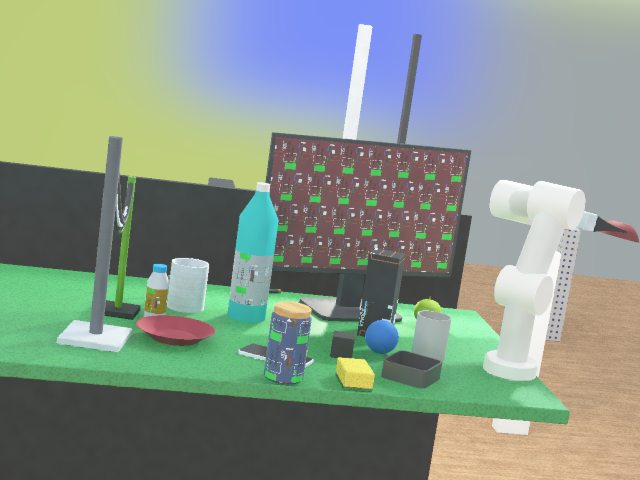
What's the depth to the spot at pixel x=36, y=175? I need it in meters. 3.02
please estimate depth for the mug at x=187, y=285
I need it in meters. 2.64
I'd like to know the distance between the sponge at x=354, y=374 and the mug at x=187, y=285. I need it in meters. 0.54
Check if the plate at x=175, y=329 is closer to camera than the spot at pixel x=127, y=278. yep
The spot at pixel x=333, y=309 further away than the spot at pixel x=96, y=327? yep
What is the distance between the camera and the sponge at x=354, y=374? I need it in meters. 2.28
